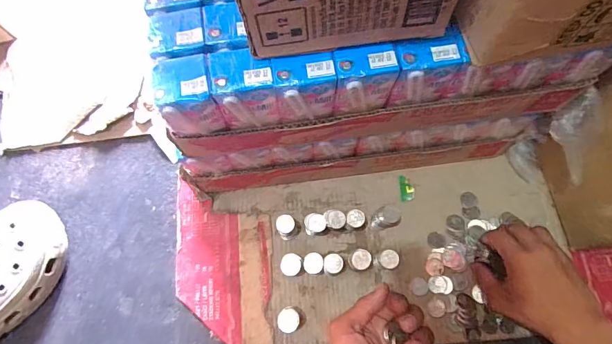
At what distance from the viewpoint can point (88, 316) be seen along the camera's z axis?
496 mm

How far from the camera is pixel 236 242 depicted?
52.2cm

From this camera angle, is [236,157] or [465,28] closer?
[465,28]

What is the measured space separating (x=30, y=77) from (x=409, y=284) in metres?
0.638

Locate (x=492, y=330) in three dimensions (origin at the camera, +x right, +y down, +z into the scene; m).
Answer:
(0.222, 0.189, 0.479)

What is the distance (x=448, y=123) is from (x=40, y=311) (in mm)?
539

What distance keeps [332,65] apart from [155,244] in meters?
0.358

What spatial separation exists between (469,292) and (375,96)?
0.964 feet

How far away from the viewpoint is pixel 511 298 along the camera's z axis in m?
0.426

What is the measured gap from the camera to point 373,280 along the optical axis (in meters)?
0.502

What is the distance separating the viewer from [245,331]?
48.8 cm

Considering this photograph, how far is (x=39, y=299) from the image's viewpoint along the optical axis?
490 millimetres

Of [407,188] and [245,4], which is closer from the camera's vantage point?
[245,4]

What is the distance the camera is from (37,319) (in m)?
0.493

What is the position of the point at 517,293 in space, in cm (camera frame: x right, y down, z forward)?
(22.1, 12.6, 41.8)

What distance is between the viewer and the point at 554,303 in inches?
15.52

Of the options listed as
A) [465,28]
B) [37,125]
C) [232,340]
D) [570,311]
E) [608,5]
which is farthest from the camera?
[37,125]

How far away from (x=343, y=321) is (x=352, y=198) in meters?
0.205

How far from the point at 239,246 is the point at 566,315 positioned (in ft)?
1.195

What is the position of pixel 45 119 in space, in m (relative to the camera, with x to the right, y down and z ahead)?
(-0.416, -0.084, 0.624)

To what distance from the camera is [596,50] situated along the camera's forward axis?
31.6 cm

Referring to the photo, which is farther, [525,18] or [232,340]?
[232,340]

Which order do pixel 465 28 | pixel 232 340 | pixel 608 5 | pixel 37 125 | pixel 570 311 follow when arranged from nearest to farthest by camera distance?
1. pixel 608 5
2. pixel 465 28
3. pixel 570 311
4. pixel 232 340
5. pixel 37 125
